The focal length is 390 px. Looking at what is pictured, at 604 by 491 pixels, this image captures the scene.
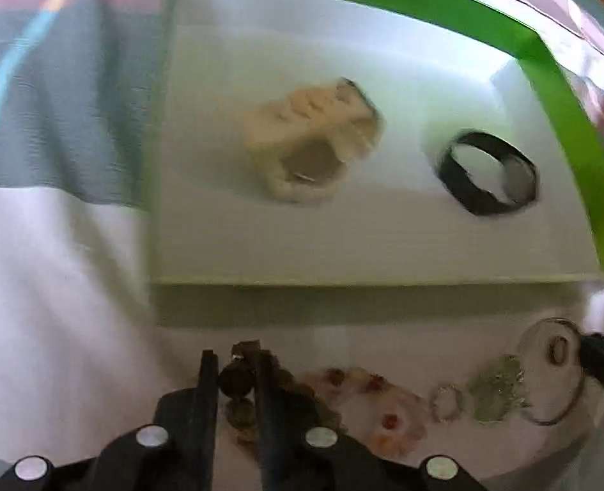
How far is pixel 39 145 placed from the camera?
0.15 meters

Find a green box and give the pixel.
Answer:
(572, 98)

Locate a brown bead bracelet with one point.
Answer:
(240, 386)

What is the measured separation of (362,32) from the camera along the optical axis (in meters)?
0.24

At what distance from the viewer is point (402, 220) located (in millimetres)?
193

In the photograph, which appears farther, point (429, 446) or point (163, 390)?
point (429, 446)

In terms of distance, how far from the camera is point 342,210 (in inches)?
7.26

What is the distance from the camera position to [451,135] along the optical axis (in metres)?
0.23

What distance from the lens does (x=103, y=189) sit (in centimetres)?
15.3

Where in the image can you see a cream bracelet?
(310, 143)

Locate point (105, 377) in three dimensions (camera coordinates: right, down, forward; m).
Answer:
(-0.072, 0.050, 0.128)

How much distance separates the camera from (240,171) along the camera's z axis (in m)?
0.17

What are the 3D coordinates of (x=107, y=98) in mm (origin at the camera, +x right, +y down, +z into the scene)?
(-94, -75, 169)

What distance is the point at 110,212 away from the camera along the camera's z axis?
0.493 feet

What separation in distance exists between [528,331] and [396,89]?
164mm

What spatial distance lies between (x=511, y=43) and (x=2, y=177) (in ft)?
1.16

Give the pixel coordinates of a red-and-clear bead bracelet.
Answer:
(373, 405)

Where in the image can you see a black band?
[489,174]

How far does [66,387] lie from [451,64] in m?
0.31

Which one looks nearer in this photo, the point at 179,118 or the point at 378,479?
the point at 378,479

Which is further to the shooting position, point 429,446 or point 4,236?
point 429,446

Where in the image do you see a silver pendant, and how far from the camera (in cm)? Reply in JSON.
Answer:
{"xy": [498, 386], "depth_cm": 17.9}

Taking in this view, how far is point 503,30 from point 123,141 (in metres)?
0.28
